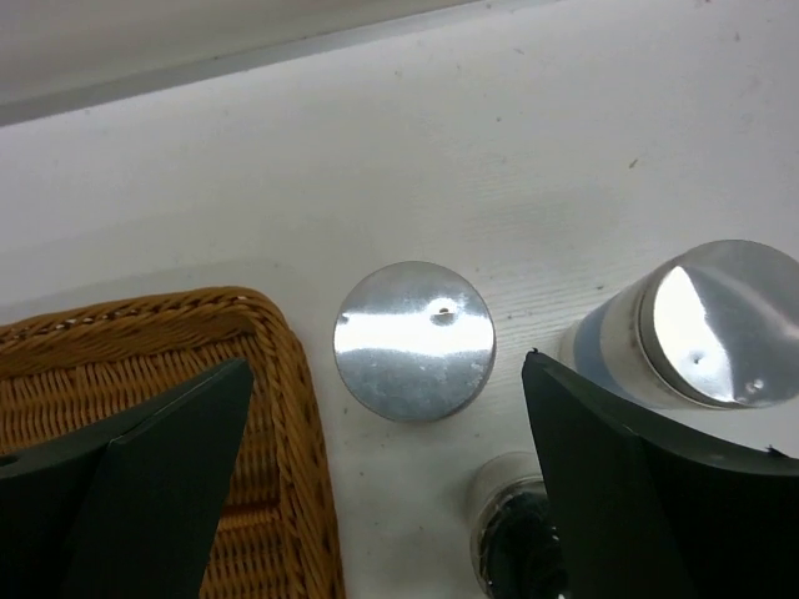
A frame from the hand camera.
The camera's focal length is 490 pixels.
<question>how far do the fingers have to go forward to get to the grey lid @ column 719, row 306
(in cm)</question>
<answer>It's 2.3 centimetres.</answer>
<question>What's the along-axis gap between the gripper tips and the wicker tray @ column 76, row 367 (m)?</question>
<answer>0.102 metres forward.</answer>
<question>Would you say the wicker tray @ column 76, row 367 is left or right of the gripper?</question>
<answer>The answer is left.</answer>
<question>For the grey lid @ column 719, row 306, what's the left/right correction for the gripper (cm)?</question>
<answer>Probably 11.3 centimetres right.</answer>
